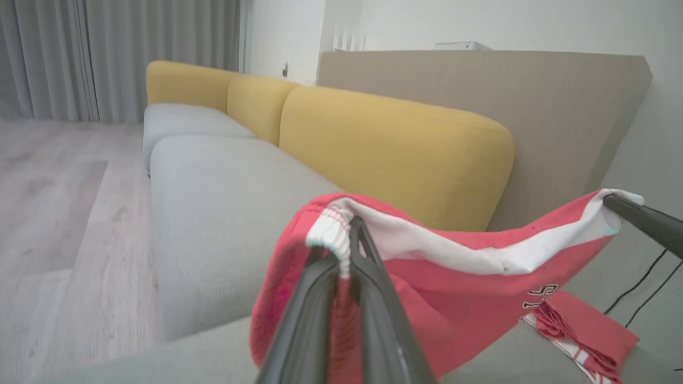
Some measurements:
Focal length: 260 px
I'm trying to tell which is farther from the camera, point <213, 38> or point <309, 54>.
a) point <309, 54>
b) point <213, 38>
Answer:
b
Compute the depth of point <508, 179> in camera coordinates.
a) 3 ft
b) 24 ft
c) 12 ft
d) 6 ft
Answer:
a
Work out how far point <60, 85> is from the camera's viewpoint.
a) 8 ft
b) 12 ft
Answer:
a
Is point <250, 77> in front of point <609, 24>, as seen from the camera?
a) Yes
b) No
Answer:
b
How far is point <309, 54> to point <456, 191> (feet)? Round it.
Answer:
5 ft
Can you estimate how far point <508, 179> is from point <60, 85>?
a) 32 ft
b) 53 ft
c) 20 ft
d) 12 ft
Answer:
d
